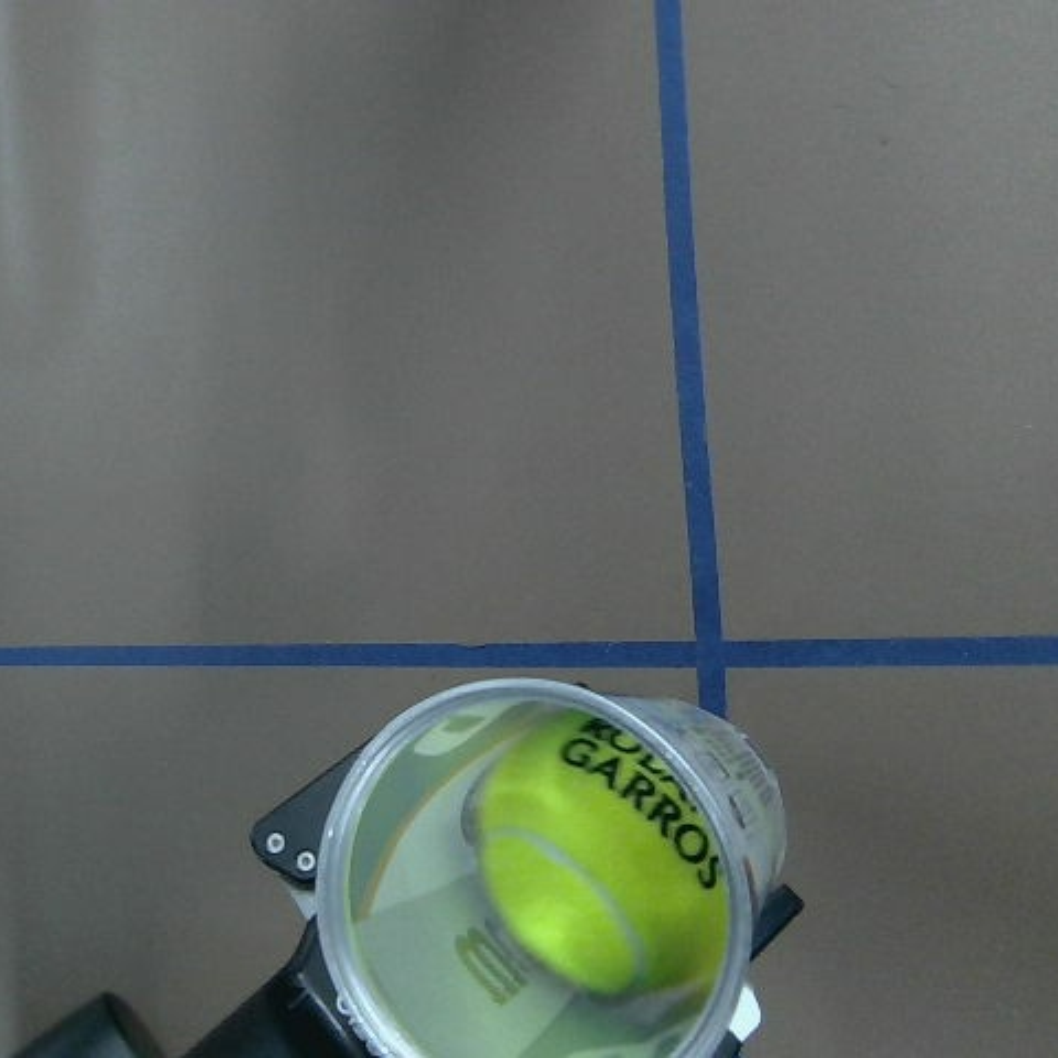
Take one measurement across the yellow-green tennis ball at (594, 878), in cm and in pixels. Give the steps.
Physical span ≈ 4.5 cm
Edges: (525, 948), (684, 789)
Span in pixels = √((684 − 525)² + (948 − 789)²) = 225 px
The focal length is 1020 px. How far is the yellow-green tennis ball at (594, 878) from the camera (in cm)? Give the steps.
Distance = focal length × physical span / span in pixels = 1020 × 4.5 / 225 = 20.4 cm
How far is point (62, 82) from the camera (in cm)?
54.8
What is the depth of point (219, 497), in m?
0.487
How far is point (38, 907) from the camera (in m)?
0.517
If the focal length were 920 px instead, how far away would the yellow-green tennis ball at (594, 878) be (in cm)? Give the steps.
Distance = focal length × physical span / span in pixels = 920 × 4.5 / 225 = 18.4 cm
